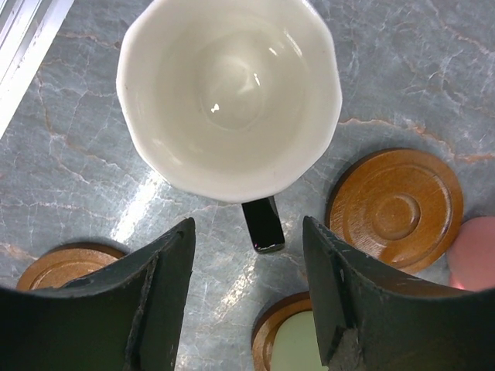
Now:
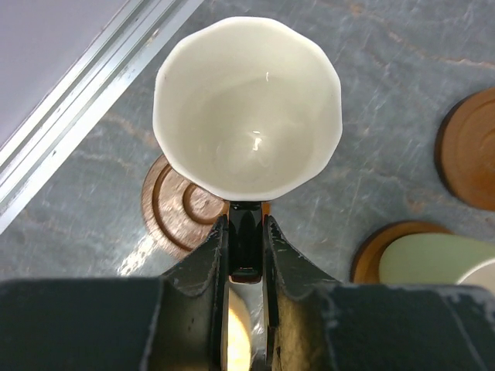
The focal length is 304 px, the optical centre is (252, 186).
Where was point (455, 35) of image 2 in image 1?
hidden
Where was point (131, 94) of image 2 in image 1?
out of view
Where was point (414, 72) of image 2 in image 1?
hidden
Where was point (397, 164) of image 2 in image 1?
[286, 241]
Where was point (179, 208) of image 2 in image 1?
hidden
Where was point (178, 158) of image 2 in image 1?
moved
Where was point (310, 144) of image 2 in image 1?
moved
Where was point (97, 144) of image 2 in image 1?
out of view
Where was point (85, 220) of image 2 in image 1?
out of view
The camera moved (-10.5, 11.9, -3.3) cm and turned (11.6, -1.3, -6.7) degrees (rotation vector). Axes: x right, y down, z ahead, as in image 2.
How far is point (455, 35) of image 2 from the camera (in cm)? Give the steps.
In image 1: hidden, so can't triangulate
Depth ≈ 26.6 cm
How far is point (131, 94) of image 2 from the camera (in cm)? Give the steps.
In image 1: out of view, so can't triangulate
Depth ≈ 26.3 cm
